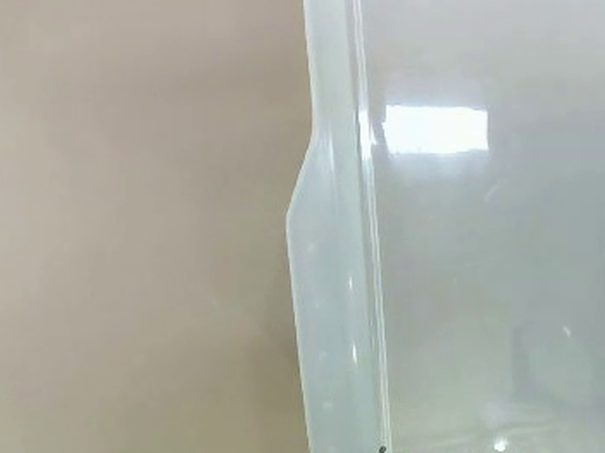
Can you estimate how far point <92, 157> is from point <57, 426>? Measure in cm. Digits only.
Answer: 12.8
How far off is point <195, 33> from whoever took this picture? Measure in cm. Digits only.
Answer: 22.5
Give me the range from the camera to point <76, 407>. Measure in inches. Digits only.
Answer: 10.5
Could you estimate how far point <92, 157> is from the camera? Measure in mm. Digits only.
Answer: 242
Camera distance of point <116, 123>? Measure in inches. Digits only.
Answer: 9.3
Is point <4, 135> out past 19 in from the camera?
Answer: no
